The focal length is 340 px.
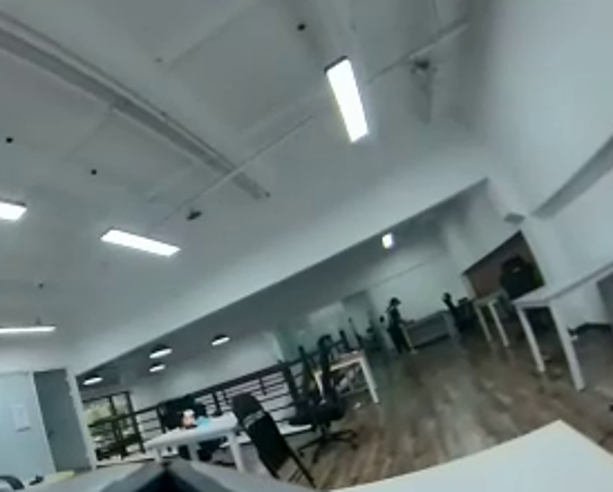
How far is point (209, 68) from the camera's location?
2735 millimetres

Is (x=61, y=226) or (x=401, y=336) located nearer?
(x=61, y=226)

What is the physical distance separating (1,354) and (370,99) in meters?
6.663

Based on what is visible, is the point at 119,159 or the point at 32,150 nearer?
the point at 32,150

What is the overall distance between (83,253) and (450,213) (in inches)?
226.87

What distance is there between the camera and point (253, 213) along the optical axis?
4996mm

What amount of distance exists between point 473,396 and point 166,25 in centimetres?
419.2

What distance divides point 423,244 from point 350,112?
3225 millimetres

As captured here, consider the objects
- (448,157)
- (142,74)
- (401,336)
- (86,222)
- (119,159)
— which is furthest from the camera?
(401,336)

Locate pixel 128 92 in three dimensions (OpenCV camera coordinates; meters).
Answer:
(-1.310, -1.286, 2.373)

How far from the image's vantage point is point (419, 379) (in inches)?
198.29

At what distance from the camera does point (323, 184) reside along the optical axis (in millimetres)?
4834

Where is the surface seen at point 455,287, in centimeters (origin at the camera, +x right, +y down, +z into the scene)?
(239.4, 60.0, 564.2)

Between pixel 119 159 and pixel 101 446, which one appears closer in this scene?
pixel 119 159

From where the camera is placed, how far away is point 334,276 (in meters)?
5.663

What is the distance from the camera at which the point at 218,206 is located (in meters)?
4.893

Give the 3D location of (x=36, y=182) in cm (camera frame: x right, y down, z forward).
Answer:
(-270.6, -78.8, 277.4)

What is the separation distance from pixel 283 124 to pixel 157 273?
3085 mm

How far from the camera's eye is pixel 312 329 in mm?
5360

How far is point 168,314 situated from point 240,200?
213.3 cm

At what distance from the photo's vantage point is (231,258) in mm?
4960

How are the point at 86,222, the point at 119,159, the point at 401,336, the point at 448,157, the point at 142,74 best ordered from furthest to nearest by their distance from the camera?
1. the point at 401,336
2. the point at 448,157
3. the point at 86,222
4. the point at 119,159
5. the point at 142,74

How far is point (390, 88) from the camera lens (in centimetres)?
382.3
